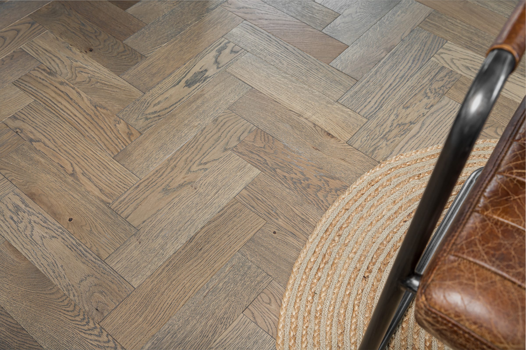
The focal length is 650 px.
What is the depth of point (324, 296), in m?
1.36
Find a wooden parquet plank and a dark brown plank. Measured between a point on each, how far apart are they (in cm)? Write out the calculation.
Wooden parquet plank: at (180, 219), depth ≈ 147.8 cm
Dark brown plank: at (78, 109), depth ≈ 165.9 cm
Difference in the image plane ≈ 39.4 cm
Depth difference = 165.9 − 147.8 = 18.1 cm
Straight-line distance = √(difference in the image plane² + depth difference²) = √(39.4² + 18.1²) = 43.4 cm
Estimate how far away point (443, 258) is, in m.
0.97
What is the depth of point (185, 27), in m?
1.83
